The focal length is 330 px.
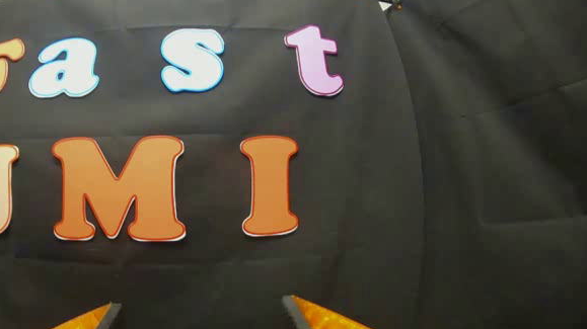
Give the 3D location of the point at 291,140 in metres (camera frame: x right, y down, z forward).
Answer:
(-0.005, -0.082, 0.973)

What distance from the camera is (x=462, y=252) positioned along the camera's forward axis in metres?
0.941

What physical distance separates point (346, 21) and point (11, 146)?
1.272 m

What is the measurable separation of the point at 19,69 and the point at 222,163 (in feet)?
2.510

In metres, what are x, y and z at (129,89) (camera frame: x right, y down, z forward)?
(-0.467, -0.258, 0.843)

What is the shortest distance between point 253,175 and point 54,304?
737mm

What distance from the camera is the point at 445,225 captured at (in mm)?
1011

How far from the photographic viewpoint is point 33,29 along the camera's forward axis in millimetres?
761

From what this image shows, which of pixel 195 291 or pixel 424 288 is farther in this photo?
pixel 424 288

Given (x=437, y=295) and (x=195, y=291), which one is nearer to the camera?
(x=195, y=291)

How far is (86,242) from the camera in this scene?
2.375 ft

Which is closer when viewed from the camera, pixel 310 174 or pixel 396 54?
pixel 310 174

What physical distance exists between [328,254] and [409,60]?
34.12 inches

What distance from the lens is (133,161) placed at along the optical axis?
802mm

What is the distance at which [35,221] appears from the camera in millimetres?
680

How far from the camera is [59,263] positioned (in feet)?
2.253

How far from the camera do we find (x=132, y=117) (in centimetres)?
82.5

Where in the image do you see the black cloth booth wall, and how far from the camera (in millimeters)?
[172,282], 791 millimeters
